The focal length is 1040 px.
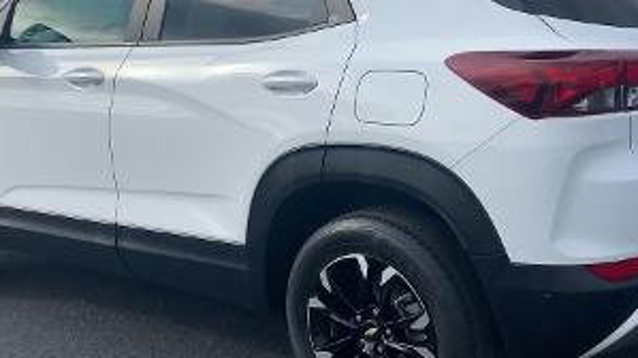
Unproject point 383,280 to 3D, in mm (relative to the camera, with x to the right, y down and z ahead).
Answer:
(206, 325, 3361)

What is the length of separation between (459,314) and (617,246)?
52 cm

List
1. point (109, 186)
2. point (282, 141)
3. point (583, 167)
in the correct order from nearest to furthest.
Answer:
point (583, 167) < point (282, 141) < point (109, 186)

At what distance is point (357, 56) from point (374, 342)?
945 millimetres

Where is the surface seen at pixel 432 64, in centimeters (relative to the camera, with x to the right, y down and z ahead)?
(34, -35, 314)

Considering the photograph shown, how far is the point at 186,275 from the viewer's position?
395 cm

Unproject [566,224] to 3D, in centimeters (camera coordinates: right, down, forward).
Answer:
(71, 13, 297)

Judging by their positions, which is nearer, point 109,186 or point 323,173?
point 323,173

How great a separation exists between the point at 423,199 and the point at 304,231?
669mm

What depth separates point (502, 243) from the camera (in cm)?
306

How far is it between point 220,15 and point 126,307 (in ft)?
5.62

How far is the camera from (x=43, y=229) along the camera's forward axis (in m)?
4.48

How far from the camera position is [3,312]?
16.3ft

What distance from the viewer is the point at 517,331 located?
3124 mm

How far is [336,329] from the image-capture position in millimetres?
3557

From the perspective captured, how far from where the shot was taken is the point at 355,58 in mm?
3310

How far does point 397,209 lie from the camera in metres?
3.34

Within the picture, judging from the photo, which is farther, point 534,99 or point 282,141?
point 282,141

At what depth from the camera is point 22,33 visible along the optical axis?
4.60 metres

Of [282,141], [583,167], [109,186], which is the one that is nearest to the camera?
[583,167]

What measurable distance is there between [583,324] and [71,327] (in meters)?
2.52

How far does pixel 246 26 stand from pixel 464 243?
3.87ft
